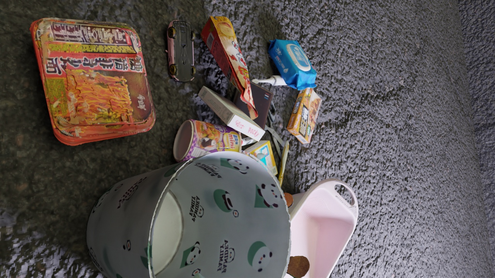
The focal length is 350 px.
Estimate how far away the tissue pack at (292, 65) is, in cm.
92.4
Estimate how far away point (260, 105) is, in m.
0.815
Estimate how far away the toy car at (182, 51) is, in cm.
71.2
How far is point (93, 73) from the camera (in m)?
0.522
